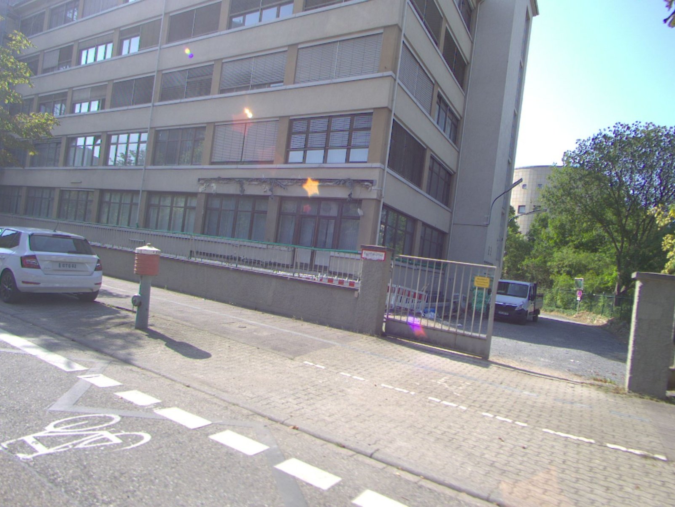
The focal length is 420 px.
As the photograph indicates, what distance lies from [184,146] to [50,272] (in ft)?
69.7

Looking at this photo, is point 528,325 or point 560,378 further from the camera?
point 528,325

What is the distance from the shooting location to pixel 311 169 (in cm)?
2164

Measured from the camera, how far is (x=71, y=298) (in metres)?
9.80

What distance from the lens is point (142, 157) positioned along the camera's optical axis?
30.2m

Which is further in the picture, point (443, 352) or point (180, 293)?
point (180, 293)

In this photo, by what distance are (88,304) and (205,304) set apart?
8.54 feet

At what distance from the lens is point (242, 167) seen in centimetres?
2409

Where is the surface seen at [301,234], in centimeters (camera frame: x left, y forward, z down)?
(192, 2226, -97)

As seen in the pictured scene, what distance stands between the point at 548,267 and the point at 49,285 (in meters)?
42.7

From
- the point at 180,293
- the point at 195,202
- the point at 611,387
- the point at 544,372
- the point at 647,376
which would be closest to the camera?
the point at 647,376

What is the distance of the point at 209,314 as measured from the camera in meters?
9.55

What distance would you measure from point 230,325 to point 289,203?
1479 centimetres

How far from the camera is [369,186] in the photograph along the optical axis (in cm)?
1966

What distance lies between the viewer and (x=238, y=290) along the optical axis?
11341mm

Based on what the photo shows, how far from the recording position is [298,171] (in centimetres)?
2204

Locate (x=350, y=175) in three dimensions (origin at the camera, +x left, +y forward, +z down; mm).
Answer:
(-631, 20408, -3671)

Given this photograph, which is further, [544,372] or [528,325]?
[528,325]

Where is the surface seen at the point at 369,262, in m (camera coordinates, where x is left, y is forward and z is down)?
(-0.72, 9.25, 0.20)

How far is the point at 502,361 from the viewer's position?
852cm

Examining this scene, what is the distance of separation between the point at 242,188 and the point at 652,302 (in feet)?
67.8

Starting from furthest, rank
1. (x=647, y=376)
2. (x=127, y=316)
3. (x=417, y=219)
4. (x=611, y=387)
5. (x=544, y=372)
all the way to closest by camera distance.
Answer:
(x=417, y=219)
(x=127, y=316)
(x=544, y=372)
(x=611, y=387)
(x=647, y=376)

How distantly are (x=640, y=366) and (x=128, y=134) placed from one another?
1301 inches
